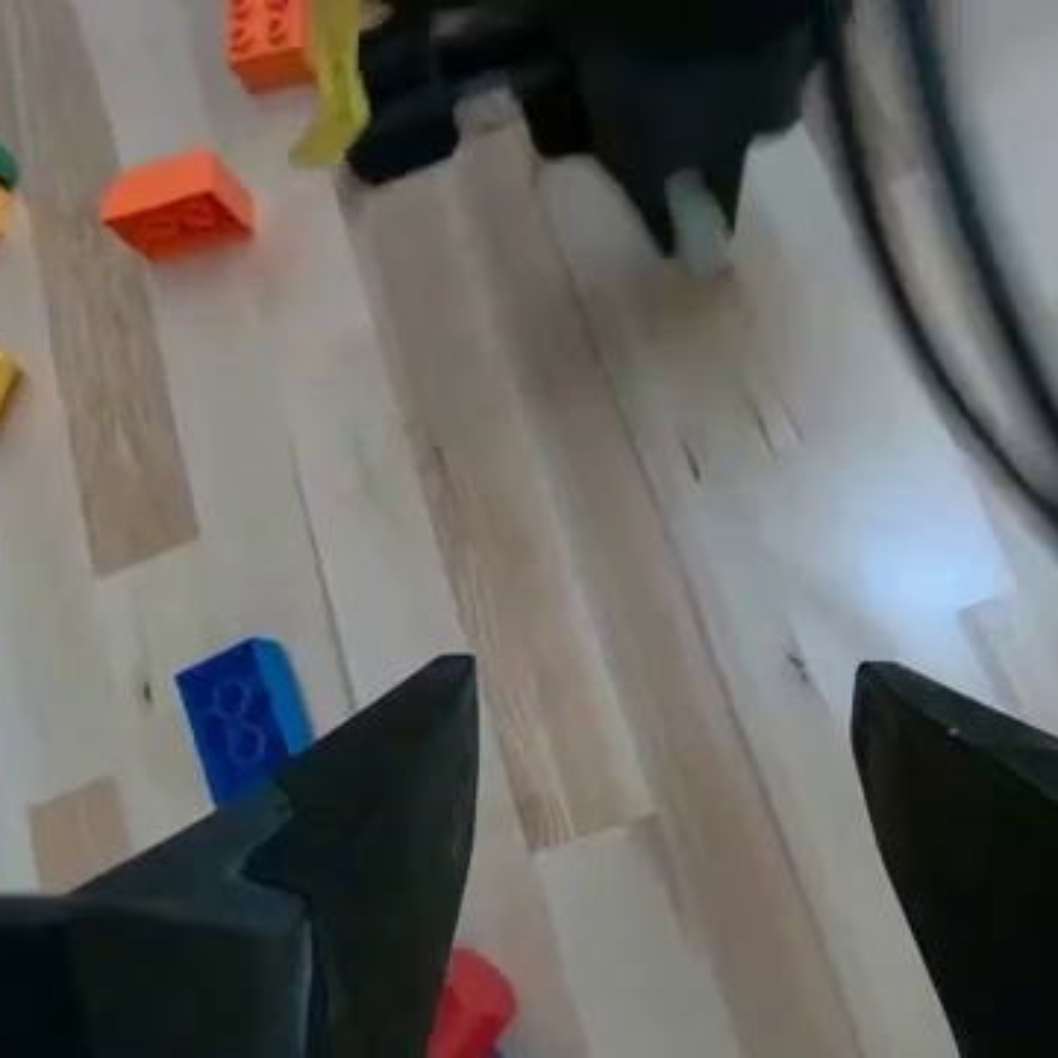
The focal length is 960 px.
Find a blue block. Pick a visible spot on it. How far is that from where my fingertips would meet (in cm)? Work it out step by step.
Where the fingertips would meet: pixel (676, 697), depth ~ 10.9 cm
Blue block: pixel (239, 692), depth ~ 32.2 cm
Ahead = object depth - fingertip depth = 32.2 - 10.9 = 21.3 cm
Right of the fingertips ~ -12.7 cm
Down from the fingertips ~ 3.5 cm
Distance = sqrt(ahead**2 + right**2 + down**2) = sqrt(21.3**2 + (-12.7)**2 + 3.5**2) = 25.0 cm
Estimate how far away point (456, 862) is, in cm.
9.4
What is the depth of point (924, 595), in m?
0.305
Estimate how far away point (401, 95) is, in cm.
25.0
